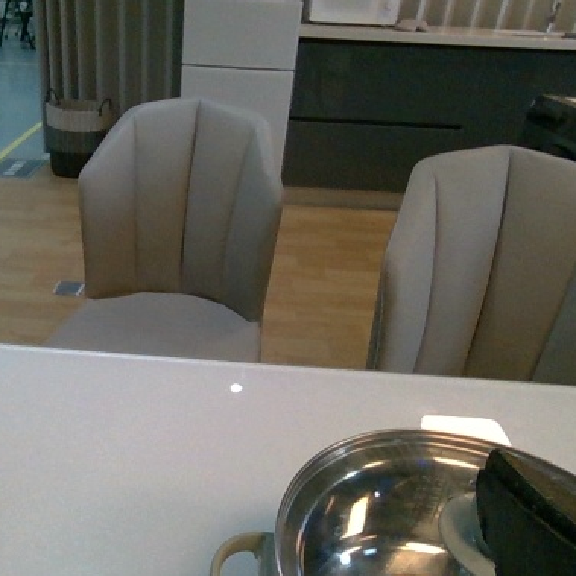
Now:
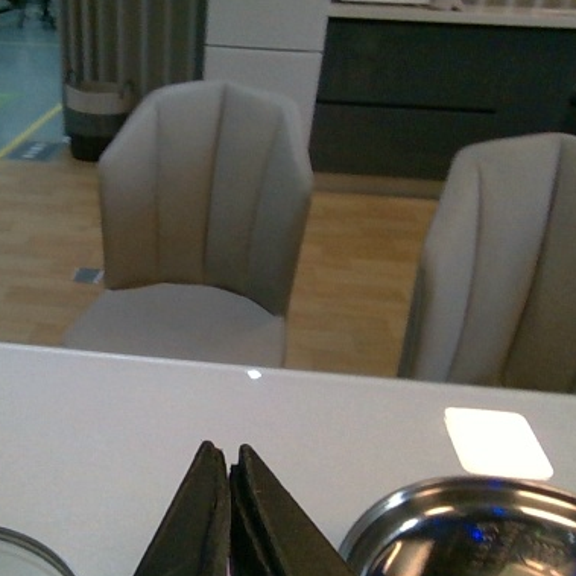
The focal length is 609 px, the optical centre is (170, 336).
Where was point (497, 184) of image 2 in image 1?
[452, 192]
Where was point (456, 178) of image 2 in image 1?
[415, 188]
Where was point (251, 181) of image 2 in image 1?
[225, 193]
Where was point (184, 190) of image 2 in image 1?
[161, 202]
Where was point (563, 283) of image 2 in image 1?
[516, 284]
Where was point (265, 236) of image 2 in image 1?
[239, 245]
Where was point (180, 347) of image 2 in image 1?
[159, 351]
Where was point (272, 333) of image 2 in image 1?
[248, 338]
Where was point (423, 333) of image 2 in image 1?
[387, 333]
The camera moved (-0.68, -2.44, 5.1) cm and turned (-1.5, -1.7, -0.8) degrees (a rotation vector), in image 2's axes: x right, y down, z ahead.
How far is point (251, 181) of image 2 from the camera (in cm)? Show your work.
In image 1: (225, 193)
Lens distortion: small
With the camera's turn undone = (225, 193) rotated by (1.5, 1.7, 0.8) degrees = (246, 177)
Disparity in x = 246 - 251 = -5 px, too small to triangulate
Estimated depth ≈ 135.8 cm
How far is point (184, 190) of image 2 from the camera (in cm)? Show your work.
In image 1: (161, 202)
Lens distortion: small
With the camera's turn undone = (161, 202) rotated by (1.5, 1.7, 0.8) degrees = (181, 185)
Disparity in y = 185 - 190 = -5 px, too small to triangulate
Estimated depth ≈ 142.2 cm
